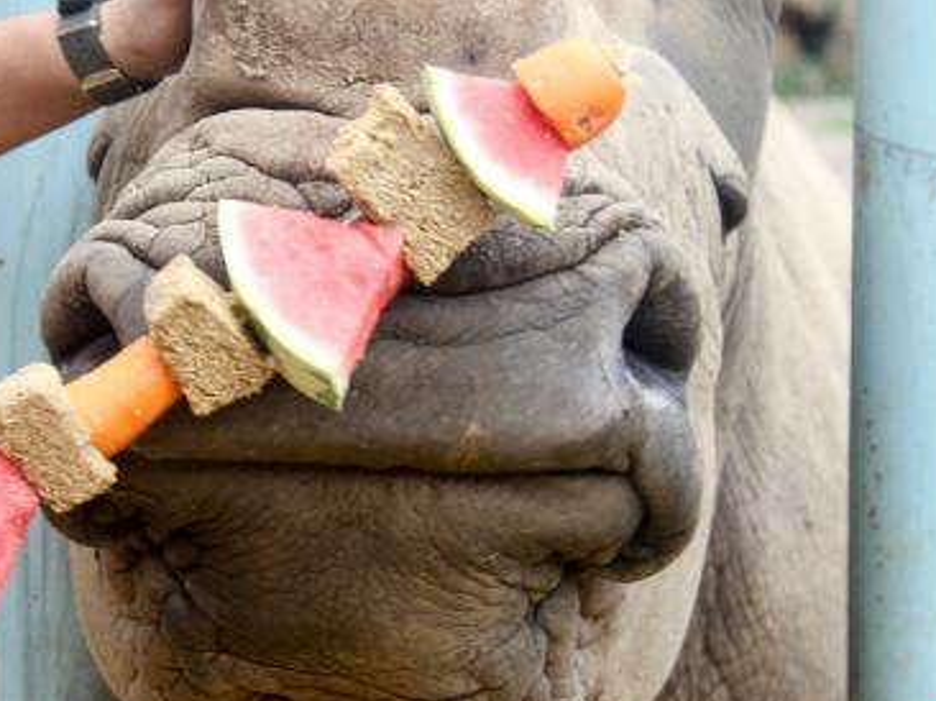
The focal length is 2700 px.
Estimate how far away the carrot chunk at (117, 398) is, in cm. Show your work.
Edges: (80, 426), (170, 369)
True size: about 9.3 cm
Apparent size = sqrt((170 - 80)^2 + (426 - 369)^2) = 107 px
Depth = focal length * true size / apparent size = 2700 * 9.3 / 107 = 234.7 cm
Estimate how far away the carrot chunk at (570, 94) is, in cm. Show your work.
Edges: (543, 46), (602, 134)
True size: about 9.5 cm
Apparent size = sqrt((602 - 543)^2 + (134 - 46)^2) = 106 px
Depth = focal length * true size / apparent size = 2700 * 9.5 / 106 = 242.0 cm
